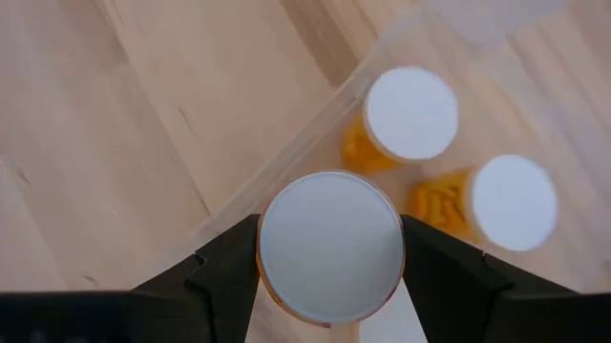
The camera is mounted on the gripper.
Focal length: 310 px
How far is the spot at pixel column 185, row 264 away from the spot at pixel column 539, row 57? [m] Looks like 0.293 meters.
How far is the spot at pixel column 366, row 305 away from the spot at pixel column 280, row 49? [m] Looks like 0.183 meters.
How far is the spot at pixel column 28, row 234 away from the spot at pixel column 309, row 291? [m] Looks like 0.193 meters.
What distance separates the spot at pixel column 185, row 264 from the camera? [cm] 6.8 centimeters, roughly.
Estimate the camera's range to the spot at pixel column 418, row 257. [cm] Somewhere near 8.8 centimeters.
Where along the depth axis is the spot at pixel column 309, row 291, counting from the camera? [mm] The spot at pixel column 309, row 291 sits about 85 millimeters away.
